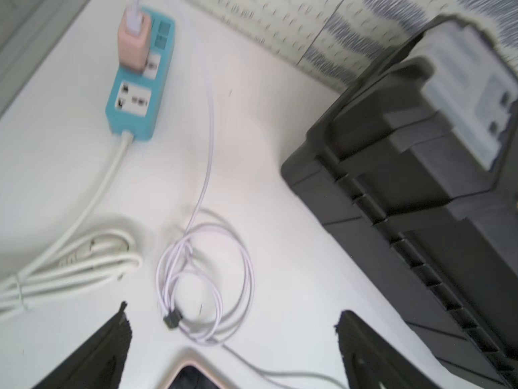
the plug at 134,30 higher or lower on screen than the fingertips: higher
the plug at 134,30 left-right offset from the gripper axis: 9.9 cm left
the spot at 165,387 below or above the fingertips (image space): below
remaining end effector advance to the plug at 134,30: 20.6 cm
